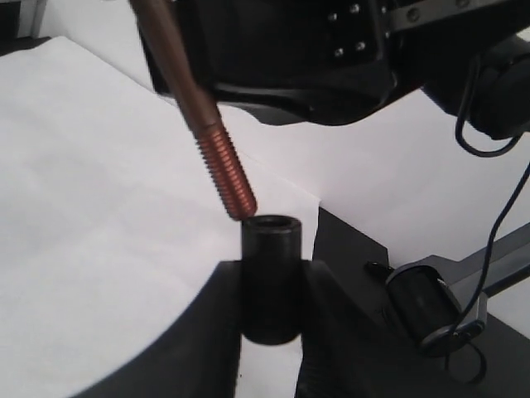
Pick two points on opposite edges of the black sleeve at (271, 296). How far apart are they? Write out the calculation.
Physical span: about 3.5 cm
Edge pixels: (271, 215), (272, 345)
Span in the image = sqrt((272 - 271)^2 + (345 - 215)^2) = 130 px
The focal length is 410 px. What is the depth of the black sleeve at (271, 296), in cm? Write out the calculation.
Depth = focal length * physical span / span in the image = 410 * 3.5 / 130 = 11.0 cm
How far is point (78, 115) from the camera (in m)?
0.649
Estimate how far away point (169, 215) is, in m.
0.584
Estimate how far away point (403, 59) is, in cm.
16.3
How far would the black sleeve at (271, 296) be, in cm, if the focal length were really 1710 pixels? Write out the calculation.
Depth = focal length * physical span / span in the image = 1710 * 3.5 / 130 = 46.0 cm
